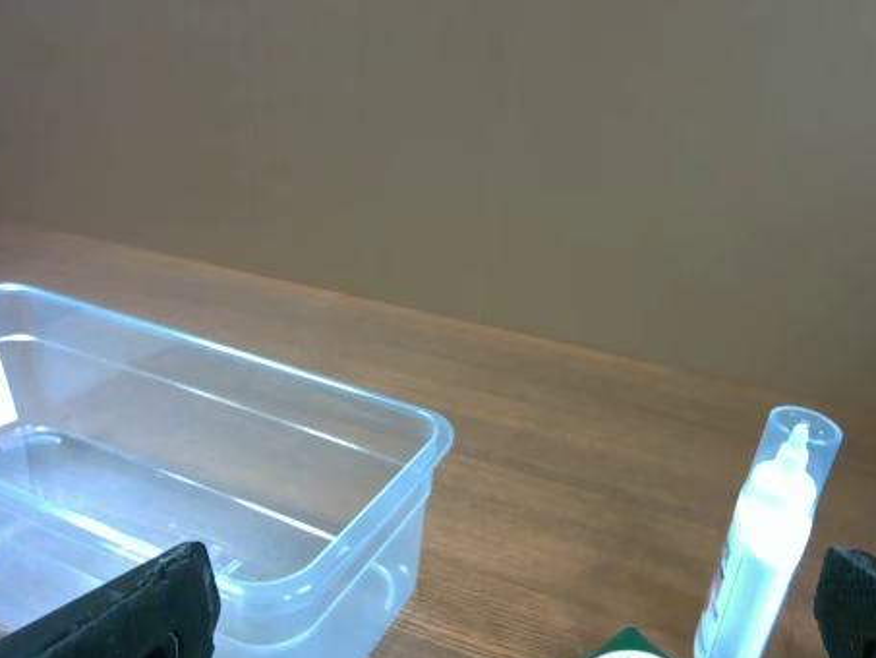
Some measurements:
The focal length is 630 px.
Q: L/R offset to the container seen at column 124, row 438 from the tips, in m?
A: 0.263 to the left
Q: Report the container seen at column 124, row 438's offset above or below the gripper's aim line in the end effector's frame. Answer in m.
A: 0.147 down
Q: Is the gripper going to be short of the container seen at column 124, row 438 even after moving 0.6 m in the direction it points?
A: no
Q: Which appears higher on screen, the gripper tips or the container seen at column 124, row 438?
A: the container seen at column 124, row 438
